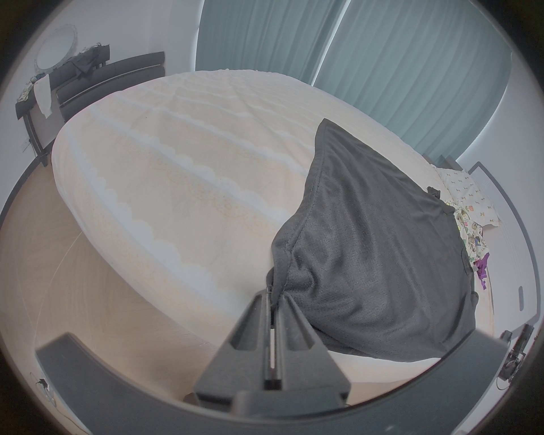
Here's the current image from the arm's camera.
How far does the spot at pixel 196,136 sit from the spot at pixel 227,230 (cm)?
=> Approximately 14.1 cm.
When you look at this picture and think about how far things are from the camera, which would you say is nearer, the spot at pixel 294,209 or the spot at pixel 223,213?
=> The spot at pixel 223,213 is nearer.
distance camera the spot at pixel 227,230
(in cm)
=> About 10.7 cm from the camera.
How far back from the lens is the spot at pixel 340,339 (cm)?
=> The spot at pixel 340,339 sits about 8.3 cm away.
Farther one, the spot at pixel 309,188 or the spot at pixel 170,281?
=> The spot at pixel 309,188 is the farther one.
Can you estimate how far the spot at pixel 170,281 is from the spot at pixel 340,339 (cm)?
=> It's about 12.6 cm.
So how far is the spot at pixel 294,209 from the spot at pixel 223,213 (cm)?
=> Somewhere around 6.4 cm.
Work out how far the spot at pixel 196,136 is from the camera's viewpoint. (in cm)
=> Maybe 16.1 cm.
